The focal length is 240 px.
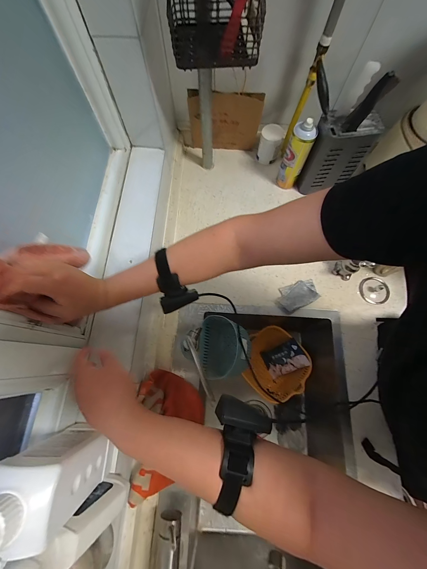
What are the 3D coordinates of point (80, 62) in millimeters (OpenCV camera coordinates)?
(-241, -402, 433)

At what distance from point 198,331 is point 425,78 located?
0.905 metres

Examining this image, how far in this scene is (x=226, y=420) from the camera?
29.6 centimetres

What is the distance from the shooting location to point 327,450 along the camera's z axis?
72.7cm

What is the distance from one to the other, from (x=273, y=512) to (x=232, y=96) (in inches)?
31.92

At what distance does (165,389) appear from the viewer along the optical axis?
1.876ft

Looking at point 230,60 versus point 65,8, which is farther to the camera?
point 230,60

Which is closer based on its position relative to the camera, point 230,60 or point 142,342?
point 230,60

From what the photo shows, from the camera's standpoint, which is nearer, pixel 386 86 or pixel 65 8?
pixel 65 8

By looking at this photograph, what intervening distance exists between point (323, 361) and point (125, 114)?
85.9 centimetres

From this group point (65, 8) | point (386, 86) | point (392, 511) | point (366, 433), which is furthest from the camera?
point (366, 433)

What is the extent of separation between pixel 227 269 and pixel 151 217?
0.980 feet

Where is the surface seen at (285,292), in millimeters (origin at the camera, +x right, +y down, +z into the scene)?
(200, 24, 667)

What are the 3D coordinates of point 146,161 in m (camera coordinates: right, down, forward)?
(-0.178, -0.326, 0.632)

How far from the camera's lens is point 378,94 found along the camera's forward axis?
1.690 feet

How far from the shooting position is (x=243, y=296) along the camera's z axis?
67.4 centimetres

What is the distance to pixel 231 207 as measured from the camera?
769 mm

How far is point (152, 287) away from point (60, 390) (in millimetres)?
232

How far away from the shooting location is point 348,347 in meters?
0.638

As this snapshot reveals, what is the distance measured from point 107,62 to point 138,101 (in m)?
0.083

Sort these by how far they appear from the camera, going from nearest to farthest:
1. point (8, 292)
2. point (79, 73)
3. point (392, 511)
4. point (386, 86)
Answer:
point (392, 511), point (8, 292), point (79, 73), point (386, 86)

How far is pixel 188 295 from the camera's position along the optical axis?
433mm

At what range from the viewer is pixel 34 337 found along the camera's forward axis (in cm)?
34.1
